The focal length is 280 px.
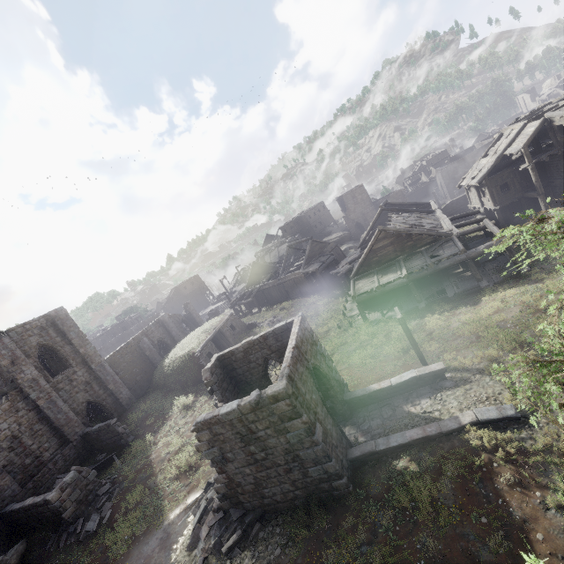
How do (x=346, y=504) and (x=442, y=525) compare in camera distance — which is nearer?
(x=442, y=525)

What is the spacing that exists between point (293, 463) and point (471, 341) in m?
11.2

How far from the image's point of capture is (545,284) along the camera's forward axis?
53.1ft

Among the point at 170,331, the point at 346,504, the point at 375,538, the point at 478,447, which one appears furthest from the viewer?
the point at 170,331

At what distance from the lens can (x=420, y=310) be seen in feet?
72.0

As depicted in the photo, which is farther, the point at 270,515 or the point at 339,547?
the point at 270,515

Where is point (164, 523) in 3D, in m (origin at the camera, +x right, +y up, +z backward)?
(-5.62, -11.55, -13.46)

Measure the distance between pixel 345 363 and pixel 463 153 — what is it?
6470 centimetres

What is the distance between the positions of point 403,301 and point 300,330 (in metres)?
14.1

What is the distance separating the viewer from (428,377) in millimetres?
12945

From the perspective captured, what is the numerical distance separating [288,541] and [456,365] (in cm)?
1030

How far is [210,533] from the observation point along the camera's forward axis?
11414 millimetres

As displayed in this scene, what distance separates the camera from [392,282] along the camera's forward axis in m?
22.5

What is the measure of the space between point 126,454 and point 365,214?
50950 millimetres

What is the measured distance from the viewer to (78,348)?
24.4 metres

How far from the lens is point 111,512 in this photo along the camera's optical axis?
1530 cm

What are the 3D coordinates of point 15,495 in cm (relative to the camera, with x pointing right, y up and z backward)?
(-1640, -1314, -1734)

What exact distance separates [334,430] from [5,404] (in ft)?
72.8

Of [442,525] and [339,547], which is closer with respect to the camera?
[442,525]

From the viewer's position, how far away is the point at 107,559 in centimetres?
1298

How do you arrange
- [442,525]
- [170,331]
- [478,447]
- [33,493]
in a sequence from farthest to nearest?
[170,331] → [33,493] → [478,447] → [442,525]

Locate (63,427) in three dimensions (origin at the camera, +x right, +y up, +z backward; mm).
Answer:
(-16150, -10756, -20797)

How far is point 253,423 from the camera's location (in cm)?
995
